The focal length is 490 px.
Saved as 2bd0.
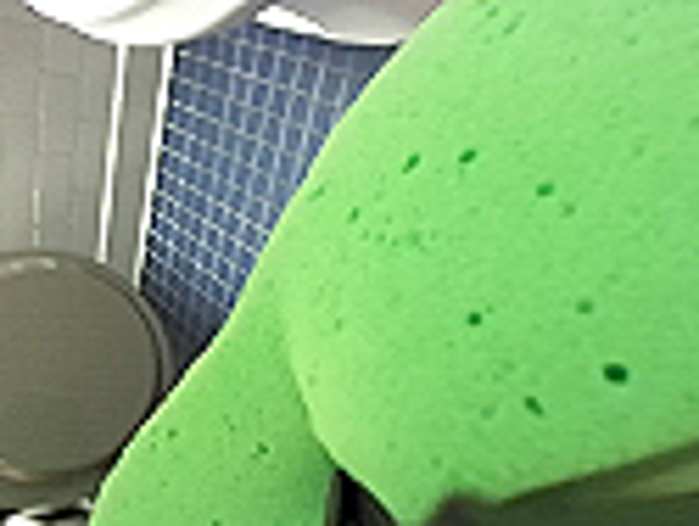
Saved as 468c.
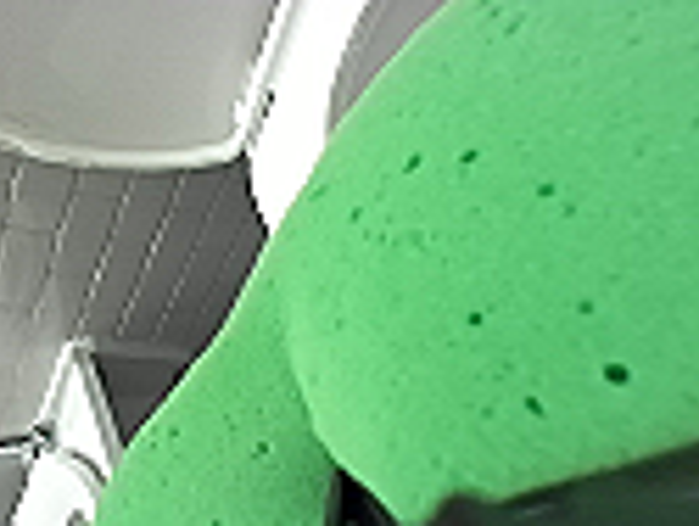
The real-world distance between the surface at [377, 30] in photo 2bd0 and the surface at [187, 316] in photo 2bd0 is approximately 78.0 cm.
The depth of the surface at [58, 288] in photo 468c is 80.3 cm.
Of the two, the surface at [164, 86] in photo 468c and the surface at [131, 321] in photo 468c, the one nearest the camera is the surface at [164, 86] in photo 468c.
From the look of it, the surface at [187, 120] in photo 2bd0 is 105.2 cm from the camera.
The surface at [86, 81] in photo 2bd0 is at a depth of 92.1 cm.
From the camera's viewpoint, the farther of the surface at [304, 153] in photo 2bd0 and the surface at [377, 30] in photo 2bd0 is the surface at [304, 153] in photo 2bd0.
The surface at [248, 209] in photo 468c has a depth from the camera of 92.1 cm.
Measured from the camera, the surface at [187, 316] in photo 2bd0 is 113.3 cm away.
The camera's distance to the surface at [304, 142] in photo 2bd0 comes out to 86.4 cm.
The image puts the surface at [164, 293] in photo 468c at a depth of 94.0 cm.
